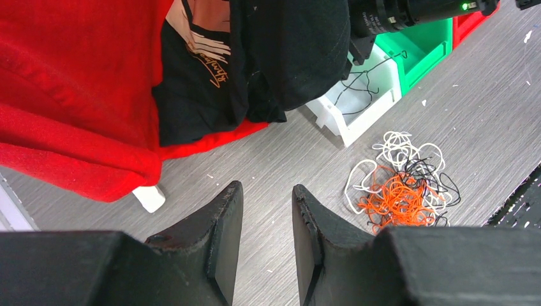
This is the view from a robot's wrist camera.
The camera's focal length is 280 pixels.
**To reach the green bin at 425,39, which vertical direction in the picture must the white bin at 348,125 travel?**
Up

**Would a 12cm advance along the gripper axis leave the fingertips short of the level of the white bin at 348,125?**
Yes

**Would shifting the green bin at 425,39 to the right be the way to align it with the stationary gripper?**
No

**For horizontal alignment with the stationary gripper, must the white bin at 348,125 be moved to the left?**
Yes

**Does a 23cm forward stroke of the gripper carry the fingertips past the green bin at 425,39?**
No

